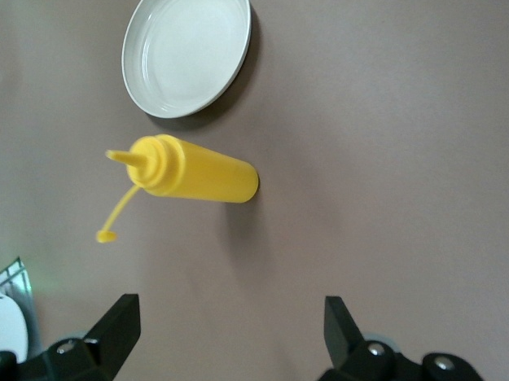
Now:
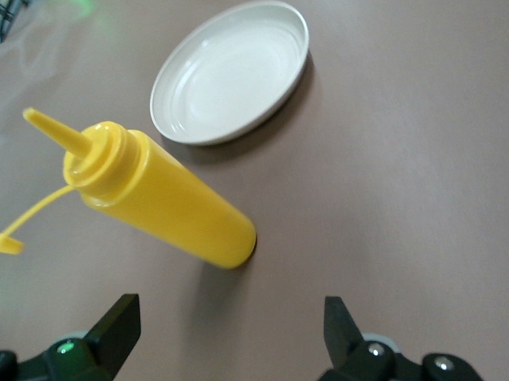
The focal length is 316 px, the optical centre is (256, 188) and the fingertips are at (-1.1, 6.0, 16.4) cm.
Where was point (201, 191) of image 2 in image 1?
[217, 159]
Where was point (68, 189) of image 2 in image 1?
[136, 187]
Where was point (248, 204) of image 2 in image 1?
[243, 151]
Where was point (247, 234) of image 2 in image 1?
[252, 176]
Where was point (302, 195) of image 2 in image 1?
[282, 134]
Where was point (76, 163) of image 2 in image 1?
[140, 172]
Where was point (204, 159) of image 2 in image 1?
[193, 125]
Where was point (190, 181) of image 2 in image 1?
[209, 155]
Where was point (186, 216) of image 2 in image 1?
[214, 180]
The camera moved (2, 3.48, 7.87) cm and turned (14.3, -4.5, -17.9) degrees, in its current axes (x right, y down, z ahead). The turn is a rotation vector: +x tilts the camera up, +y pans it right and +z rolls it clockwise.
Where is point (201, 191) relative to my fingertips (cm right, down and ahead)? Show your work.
Same point in image 1: (217, 159)
Lens distortion: small
With the camera's turn undone = (217, 159) rotated by (-14.3, 4.5, 17.9) degrees = (240, 230)
Parallax in x = 240 − 201 = 39 px
Pixels from centre = 240 − 256 = -16 px
Depth = (focal length × move right − pixels from centre × move ahead) ÷ parallax = (316 × 2 − (-16) × 7.87) ÷ 39 = (632 − (-125.92)) ÷ 39 = 757.92 ÷ 39 = 19.4 cm
Right of the camera = (x − centre x) × depth ÷ focal length = (201 − 256) × 19.4 ÷ 316 = -3.4 cm
Down from the camera = (y − centre y) × depth ÷ focal length = (191 − 188) × 19.4 ÷ 316 = 0.2 cm
From the fingertips = (right, down, depth) − fingertips = (-3.4, 0.2, 19.4) − (-1.1, 6.0, 16.4) = (-2.3, -5.8, 3.0) cm
If I closed now, would that point be between the fingertips? no
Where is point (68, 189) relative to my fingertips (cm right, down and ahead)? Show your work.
Same point in image 1: (136, 187)
Lens distortion: small
With the camera's turn undone = (136, 187) rotated by (-14.3, 4.5, 17.9) degrees = (156, 232)
Parallax in x = 156 − 68 = 88 px
Pixels from centre = 156 − 256 = -100 px
Depth = (focal length × move right − pixels from centre × move ahead) ÷ parallax = (316 × 2 − (-100) × 7.87) ÷ 88 = (632 − (-787)) ÷ 88 = 1419 ÷ 88 = 16.1 cm
Right of the camera = (x − centre x) × depth ÷ focal length = (68 − 256) × 16.1 ÷ 316 = -9.6 cm
Down from the camera = (y − centre y) × depth ÷ focal length = (189 − 188) × 16.1 ÷ 316 = 0.1 cm
From the fingertips = (right, down, depth) − fingertips = (-9.6, 0.1, 16.1) − (-1.1, 6.0, 16.4) = (-8.5, -5.9, -0.3) cm
If I closed now, would that point be between the fingertips? no
